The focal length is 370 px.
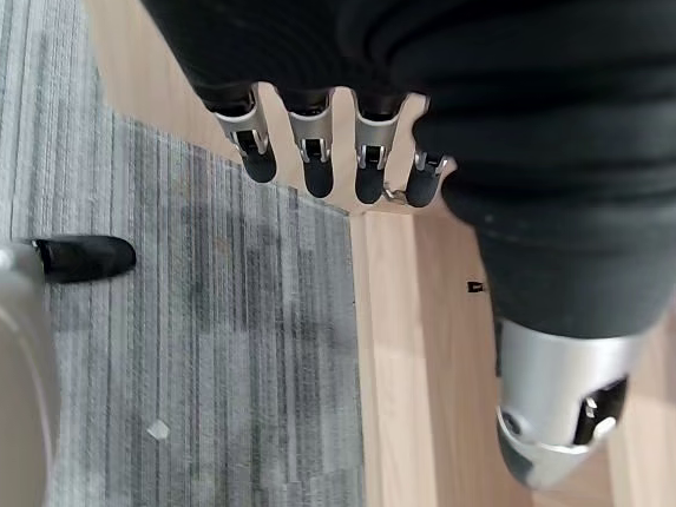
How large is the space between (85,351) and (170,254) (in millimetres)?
175

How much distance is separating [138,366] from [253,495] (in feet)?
0.863

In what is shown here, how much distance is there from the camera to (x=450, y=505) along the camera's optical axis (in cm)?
58.8

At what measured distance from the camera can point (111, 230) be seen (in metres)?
0.546

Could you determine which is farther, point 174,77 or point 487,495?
point 487,495

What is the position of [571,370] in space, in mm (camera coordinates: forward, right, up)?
(61, 39, -20)

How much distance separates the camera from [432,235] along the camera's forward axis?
0.681 metres

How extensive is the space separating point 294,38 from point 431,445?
663 millimetres

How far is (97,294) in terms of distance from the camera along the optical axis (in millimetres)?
523

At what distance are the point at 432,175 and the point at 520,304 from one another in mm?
109

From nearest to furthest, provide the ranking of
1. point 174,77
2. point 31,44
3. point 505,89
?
point 505,89
point 174,77
point 31,44

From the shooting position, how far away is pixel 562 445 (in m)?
0.068

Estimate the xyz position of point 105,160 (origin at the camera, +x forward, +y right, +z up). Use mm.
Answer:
(562, -341, 134)

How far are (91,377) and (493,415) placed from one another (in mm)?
650

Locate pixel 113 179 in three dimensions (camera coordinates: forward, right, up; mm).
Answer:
(561, -329, 107)

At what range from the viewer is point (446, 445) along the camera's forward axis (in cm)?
60.7

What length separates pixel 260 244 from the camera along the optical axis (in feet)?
2.057

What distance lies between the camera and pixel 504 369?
73mm

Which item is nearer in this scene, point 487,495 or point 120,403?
point 120,403

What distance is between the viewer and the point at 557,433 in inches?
2.67

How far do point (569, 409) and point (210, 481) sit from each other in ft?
1.978

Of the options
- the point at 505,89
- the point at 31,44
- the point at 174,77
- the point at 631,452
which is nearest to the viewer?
the point at 505,89

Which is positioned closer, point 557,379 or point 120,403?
point 557,379
